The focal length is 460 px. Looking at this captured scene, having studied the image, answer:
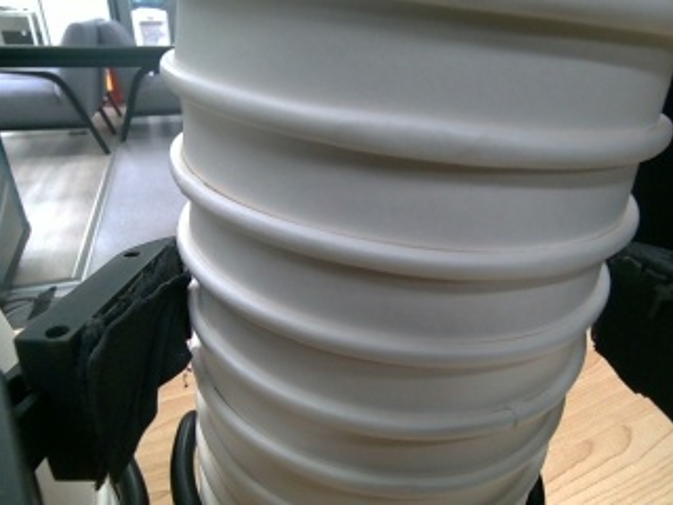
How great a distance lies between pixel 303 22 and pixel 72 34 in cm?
339.3

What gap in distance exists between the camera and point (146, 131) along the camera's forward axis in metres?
3.533

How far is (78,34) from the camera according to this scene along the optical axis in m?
2.795

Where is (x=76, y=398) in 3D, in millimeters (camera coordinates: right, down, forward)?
(-37, 21, 65)

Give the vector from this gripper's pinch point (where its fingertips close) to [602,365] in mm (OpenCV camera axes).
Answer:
(197, 81, 238)

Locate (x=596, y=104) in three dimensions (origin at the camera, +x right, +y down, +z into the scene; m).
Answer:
(0.026, -0.015, 0.046)

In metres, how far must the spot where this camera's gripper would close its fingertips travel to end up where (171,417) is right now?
0.240

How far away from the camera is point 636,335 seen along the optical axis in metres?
0.083

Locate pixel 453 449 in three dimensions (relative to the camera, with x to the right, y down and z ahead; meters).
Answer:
(0.017, 0.028, 0.064)

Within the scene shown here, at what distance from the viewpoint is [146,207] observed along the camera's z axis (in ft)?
7.396

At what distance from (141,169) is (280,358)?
297.4 centimetres

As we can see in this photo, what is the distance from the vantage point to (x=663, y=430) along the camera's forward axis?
29.7cm

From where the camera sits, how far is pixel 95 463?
6.9 cm

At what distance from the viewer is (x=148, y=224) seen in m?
2.081

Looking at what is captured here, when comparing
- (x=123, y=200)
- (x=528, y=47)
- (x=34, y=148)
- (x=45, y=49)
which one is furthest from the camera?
(x=34, y=148)

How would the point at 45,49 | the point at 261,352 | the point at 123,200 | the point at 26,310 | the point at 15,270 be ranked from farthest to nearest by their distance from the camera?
the point at 123,200
the point at 15,270
the point at 26,310
the point at 45,49
the point at 261,352

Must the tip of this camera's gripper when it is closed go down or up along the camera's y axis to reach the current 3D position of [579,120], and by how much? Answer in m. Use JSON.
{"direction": "up", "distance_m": 0.021}

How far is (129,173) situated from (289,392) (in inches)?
114.57

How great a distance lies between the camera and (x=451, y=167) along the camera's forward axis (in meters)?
0.045

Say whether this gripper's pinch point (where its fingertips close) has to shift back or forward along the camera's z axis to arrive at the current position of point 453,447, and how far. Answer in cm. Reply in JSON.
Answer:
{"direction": "back", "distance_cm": 4.9}

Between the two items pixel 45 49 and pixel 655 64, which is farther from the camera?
pixel 45 49

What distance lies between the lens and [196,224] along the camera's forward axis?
6.6 cm

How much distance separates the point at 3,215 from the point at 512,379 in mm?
1938

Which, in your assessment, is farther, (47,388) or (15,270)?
(15,270)

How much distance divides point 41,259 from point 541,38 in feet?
6.812

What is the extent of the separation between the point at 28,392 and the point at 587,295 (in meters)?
0.081

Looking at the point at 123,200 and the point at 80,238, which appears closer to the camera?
the point at 80,238
